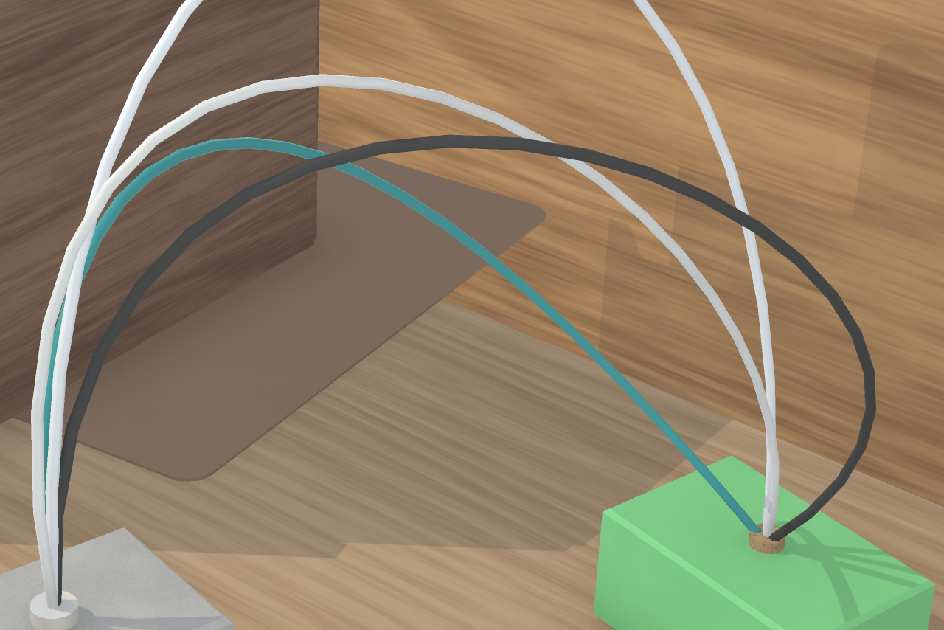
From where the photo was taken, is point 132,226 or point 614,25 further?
point 614,25

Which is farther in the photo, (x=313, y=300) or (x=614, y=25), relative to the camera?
(x=614, y=25)

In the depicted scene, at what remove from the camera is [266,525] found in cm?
101.3

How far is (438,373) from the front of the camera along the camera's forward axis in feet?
3.729

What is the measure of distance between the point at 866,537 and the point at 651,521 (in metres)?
0.144

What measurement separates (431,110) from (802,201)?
30.8 centimetres

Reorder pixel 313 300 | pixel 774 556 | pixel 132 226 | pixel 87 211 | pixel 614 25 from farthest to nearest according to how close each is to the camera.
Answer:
pixel 614 25 → pixel 313 300 → pixel 132 226 → pixel 774 556 → pixel 87 211

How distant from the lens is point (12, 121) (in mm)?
1015

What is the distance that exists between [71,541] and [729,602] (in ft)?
0.977

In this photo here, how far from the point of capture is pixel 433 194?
1311 mm

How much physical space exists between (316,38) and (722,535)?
0.405 meters

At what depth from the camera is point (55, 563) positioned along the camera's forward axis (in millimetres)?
678

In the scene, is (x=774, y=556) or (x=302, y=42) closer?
(x=774, y=556)

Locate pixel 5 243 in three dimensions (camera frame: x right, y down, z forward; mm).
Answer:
(-214, -33, 1037)

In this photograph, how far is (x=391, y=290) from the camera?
3.962 feet

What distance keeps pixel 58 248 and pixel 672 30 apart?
54.8 cm

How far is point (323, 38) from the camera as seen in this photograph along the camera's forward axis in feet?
5.513

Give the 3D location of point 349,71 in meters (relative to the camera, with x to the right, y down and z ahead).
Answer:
(-0.090, -0.180, 1.676)

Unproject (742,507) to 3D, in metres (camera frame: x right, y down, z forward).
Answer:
(0.113, 0.080, 0.942)

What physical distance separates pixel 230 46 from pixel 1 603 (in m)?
0.493

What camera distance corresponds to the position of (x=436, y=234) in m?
1.267

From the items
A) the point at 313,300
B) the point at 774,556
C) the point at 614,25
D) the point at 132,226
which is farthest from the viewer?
the point at 614,25

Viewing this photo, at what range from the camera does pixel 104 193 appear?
2.039 ft
